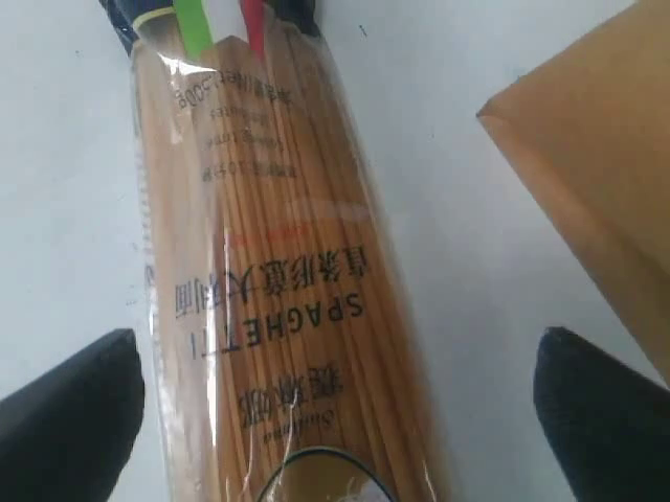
distance camera the spaghetti packet located at (262, 240)
A. 162 mm B. 257 mm C. 648 mm D. 408 mm
Answer:
A
Compare the depth of point (154, 436) and point (549, 306); which is closer to the camera?
A. point (549, 306) B. point (154, 436)
Answer:
B
Would you say point (257, 412) sits under 320 mm away from the camera?
A. Yes B. No
Answer:
A
Does point (393, 404) or point (521, 395) sit farther from the camera?
A. point (521, 395) B. point (393, 404)
Answer:
A
